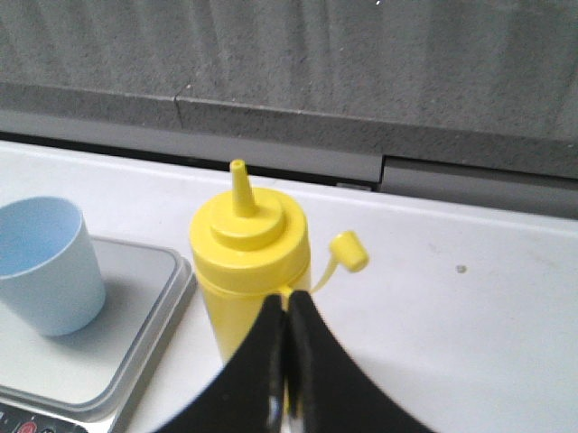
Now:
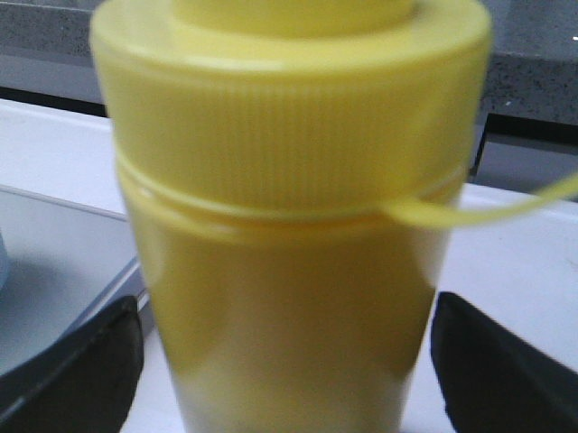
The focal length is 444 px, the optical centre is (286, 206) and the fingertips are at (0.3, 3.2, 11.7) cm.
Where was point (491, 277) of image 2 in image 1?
[382, 259]
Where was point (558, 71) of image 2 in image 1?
[416, 131]
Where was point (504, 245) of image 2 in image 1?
[392, 236]
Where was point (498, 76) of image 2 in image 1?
[381, 134]
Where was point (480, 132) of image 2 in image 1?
[379, 162]
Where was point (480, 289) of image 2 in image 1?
[375, 268]
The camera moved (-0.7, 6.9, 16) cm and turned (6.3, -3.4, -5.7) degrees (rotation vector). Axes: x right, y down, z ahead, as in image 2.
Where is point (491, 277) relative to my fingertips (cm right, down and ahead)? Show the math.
In image 1: (382, 259)
Lens distortion: small
Corrected for the turn = (382, 259) rotated by (-6.3, 3.4, 5.7) degrees = (404, 322)
Disparity in x = 404 - 491 = -87 px
Pixels from centre = 404 - 286 = 118 px
Depth = (focal length * move right - pixels from centre * move ahead) / disparity = (444 * (-0.7) - 118 * 16) / (-87) = (-310.8 - 1888) / (-87) = -2198.8 / (-87) = 25.3 cm
Right of the camera = (x - centre x) * depth / focal length = (491 - 286) * 25.3 / 444 = 11.7 cm
Down from the camera = (y - centre y) * depth / focal length = (277 - 206) * 25.3 / 444 = 4.0 cm
Offset = (right, down, depth) - fingertips = (11.7, 4.0, 25.3) - (0.3, 3.2, 11.7) = (11.4, 0.8, 13.6) cm
Between the fingers? no
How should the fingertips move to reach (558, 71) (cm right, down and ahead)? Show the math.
In image 1: (416, 131)
Lens distortion: small
Corrected for the turn = (416, 131) rotated by (-6.3, 3.4, 5.7) degrees = (448, 194)
Disparity in y = 194 - 71 = 123 px
Pixels from centre = 194 - 206 = -12 px
Depth = (focal length * move down - pixels from centre * move ahead) / disparity = (444 * 6.9 - (-12) * 16) / 123 = (3063.6 - (-192)) / 123 = 3255.6 / 123 = 26.5 cm
Right of the camera ≈ 16.1 cm
Down from the camera ≈ -7.9 cm
Offset = (right, down, depth) - fingertips = (16.1, -7.9, 26.5) - (0.3, 3.2, 11.7) = (15.8, -11.1, 14.8) cm
Between the fingers? no
